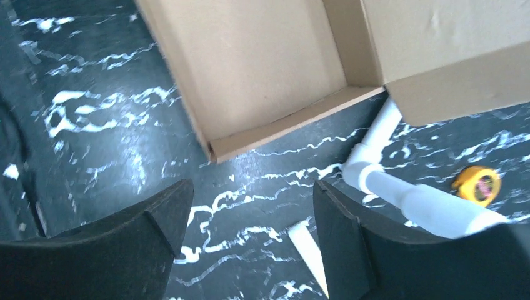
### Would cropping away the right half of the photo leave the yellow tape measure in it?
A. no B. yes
A.

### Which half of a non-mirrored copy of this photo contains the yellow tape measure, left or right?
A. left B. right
B.

